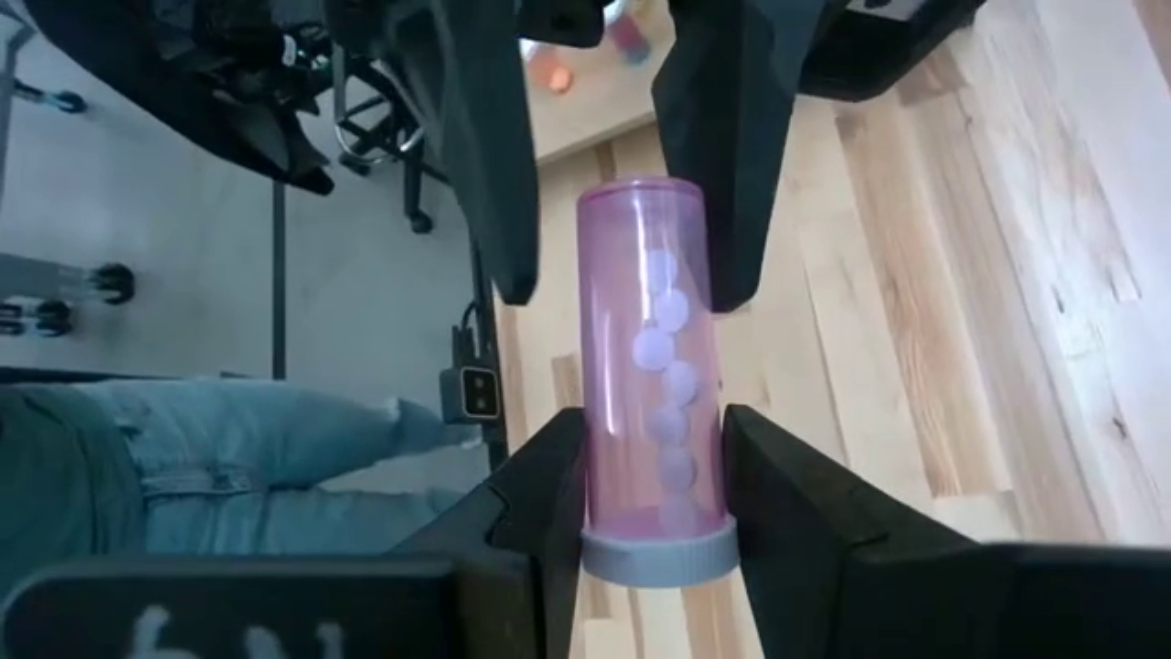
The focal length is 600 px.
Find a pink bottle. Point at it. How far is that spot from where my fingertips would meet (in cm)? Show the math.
Where the fingertips would meet: at (651, 435), depth ≈ 10.9 cm
Pink bottle: at (661, 529), depth ≈ 8.5 cm
Ahead = object depth - fingertip depth = 8.5 - 10.9 = -2.4 cm
Right of the fingertips ≈ -0.1 cm
Down from the fingertips ≈ 1.0 cm
Distance = √(ahead² + right² + down²) = √((-2.4)² + (-0.1)² + 1.0²) = 2.6 cm
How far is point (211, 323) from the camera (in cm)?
223.0
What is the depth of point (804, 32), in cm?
10.5
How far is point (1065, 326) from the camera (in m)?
0.350
